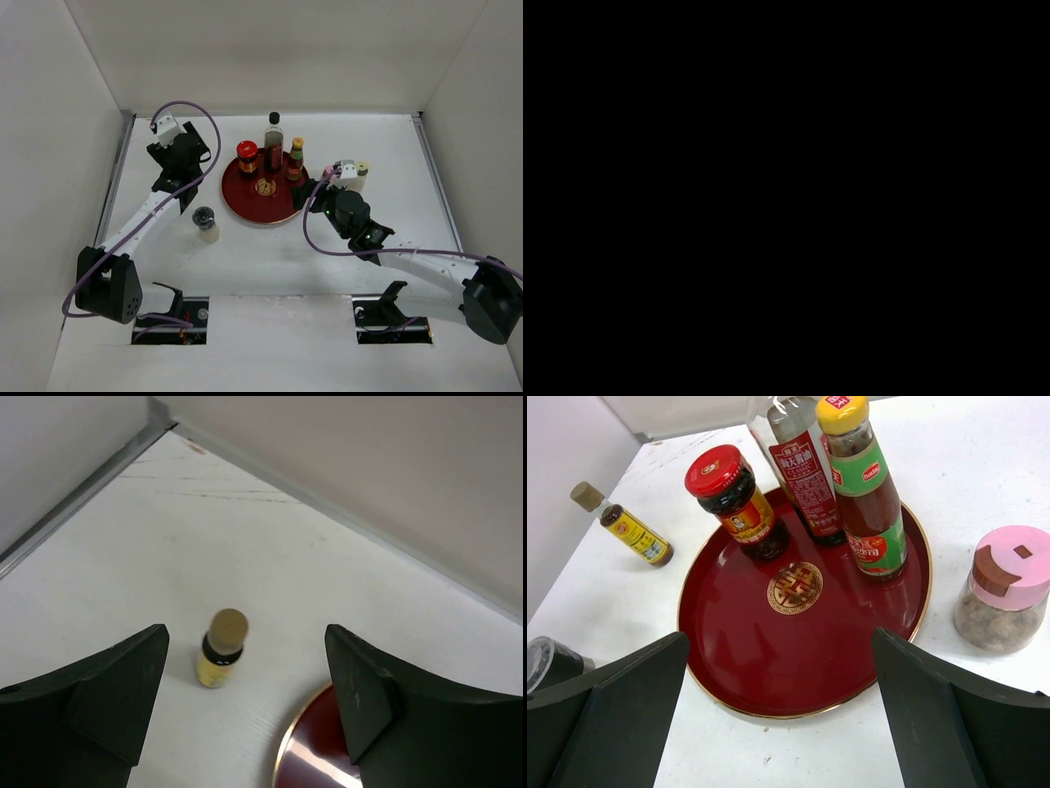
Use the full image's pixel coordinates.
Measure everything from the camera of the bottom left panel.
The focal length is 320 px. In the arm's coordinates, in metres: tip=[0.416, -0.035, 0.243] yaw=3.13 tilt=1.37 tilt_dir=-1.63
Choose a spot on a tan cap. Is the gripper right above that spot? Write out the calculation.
Tan cap: at (229, 628)
Going straight down, the gripper lands at: (200, 705)
Error right in the picture ≈ 0.005 m
Error up in the picture ≈ 0.033 m
Picture right, in the arm's axes = (cos(yaw), sin(yaw)) = (cos(3.13), sin(3.13)) = (-1.000, 0.012)
Picture up, in the arm's axes = (-sin(yaw), cos(yaw)) = (-0.012, -1.000)
Move = error right × picture right + error up × picture up = 0.005 × (-1.000, 0.012) + 0.033 × (-0.012, -1.000) = (-0.005, -0.033) m
Target = tip + move = (0.416, -0.035) + (-0.005, -0.033) = (0.411, -0.068) m
Distance to move = √((-0.005)² + (-0.033)²) = 0.033 m
Lined up (within 0.02 m)? 0.033 ≥ 0.02, so no
